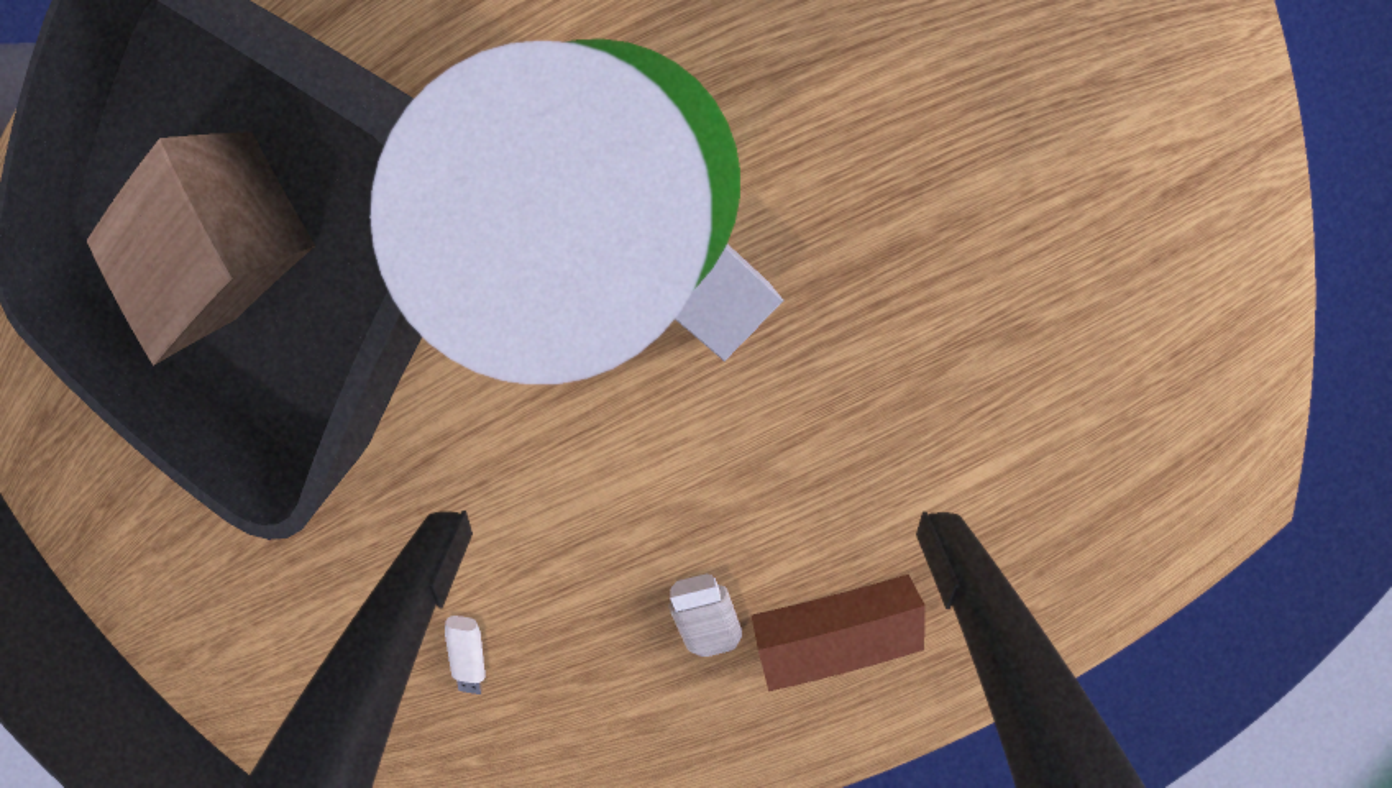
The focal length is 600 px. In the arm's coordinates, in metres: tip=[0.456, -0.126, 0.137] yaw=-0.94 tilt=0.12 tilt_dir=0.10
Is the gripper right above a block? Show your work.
Block: pixel (728, 304)
Going straight down, the gripper lands at: (674, 332)
Error right in the image ≈ 0.015 m
Error up in the image ≈ 0.016 m
Image right, in the arm's axes = (cos(yaw), sin(yaw)) = (cos(-0.94), sin(-0.94)) = (0.590, -0.808)
Image up, in the arm's axes = (-sin(yaw), cos(yaw)) = (0.808, 0.590)
Move = error right × image right + error up × image up = 0.015 × (0.590, -0.808) + 0.016 × (0.808, 0.590) = (0.022, -0.003) m
Goal = tip + move = (0.456, -0.126) + (0.022, -0.003) = (0.478, -0.129) m
Length of the move = √(0.022² + (-0.003)²) = 0.022 m
Lined up (within 0.02 m)? 0.022 ≥ 0.02, so no
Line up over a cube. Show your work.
Cube: pixel (196, 238)
Going straight down, the gripper lands at: (674, 332)
Error right in the image ≈ -0.138 m
Error up in the image ≈ 0.052 m
Image right, in the arm's axes = (cos(yaw), sin(yaw)) = (cos(-0.94), sin(-0.94)) = (0.590, -0.808)
Image up, in the arm's axes = (-sin(yaw), cos(yaw)) = (0.808, 0.590)
Move = error right × image right + error up × image up = -0.138 × (0.590, -0.808) + 0.052 × (0.808, 0.590) = (-0.039, 0.142) m
Goal = tip + move = (0.456, -0.126) + (-0.039, 0.142) = (0.417, 0.016) m
Length of the move = √((-0.039)² + 0.142²) = 0.147 m
Lined up already (within 0.02 m)? 0.147 ≥ 0.02, so no
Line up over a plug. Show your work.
Plug: pixel (705, 616)
Going straight down, the gripper lands at: (674, 332)
Error right in the image ≈ 0.010 m
Error up in the image ≈ -0.118 m
Image right, in the arm's axes = (cos(yaw), sin(yaw)) = (cos(-0.94), sin(-0.94)) = (0.590, -0.808)
Image up, in the arm's axes = (-sin(yaw), cos(yaw)) = (0.808, 0.590)
Move = error right × image right + error up × image up = 0.010 × (0.590, -0.808) + (-0.118) × (0.808, 0.590) = (-0.089, -0.078) m
Goal = tip + move = (0.456, -0.126) + (-0.089, -0.078) = (0.367, -0.204) m
Length of the move = √((-0.089)² + (-0.078)²) = 0.118 m
Lined up already (within 0.02 m)? 0.118 ≥ 0.02, so no
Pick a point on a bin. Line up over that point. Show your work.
Bin: pixel (296, 334)
Going straight down, the gripper lands at: (674, 332)
Error right in the image ≈ -0.142 m
Error up in the image ≈ 0.007 m
Image right, in the arm's axes = (cos(yaw), sin(yaw)) = (cos(-0.94), sin(-0.94)) = (0.590, -0.808)
Image up, in the arm's axes = (-sin(yaw), cos(yaw)) = (0.808, 0.590)
Move = error right × image right + error up × image up = -0.142 × (0.590, -0.808) + 0.007 × (0.808, 0.590) = (-0.078, 0.119) m
Goal = tip + move = (0.456, -0.126) + (-0.078, 0.119) = (0.378, -0.007) m
Length of the move = √((-0.078)² + 0.119²) = 0.142 m
Lined up already (within 0.02 m)? 0.142 ≥ 0.02, so no
